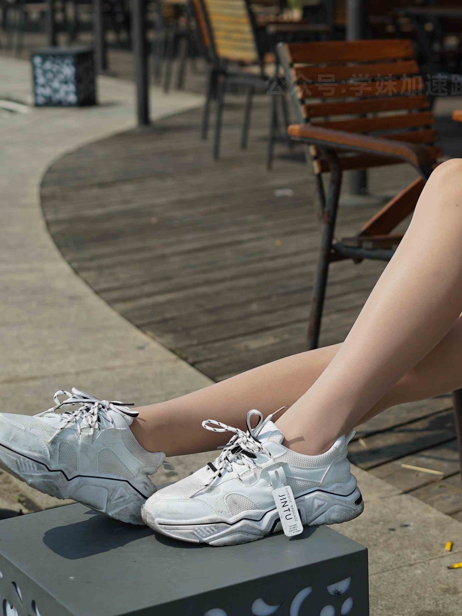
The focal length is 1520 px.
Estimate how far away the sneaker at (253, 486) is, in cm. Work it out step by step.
Edges: (142, 510), (355, 477)
Physical size across the line of sight ≈ 26.6 cm
Size in pixels = √((355 − 142)² + (510 − 477)²) = 216 px
Distance = focal length × physical size ÷ size in pixels = 1520 × 26.6 ÷ 216 = 187.2 cm
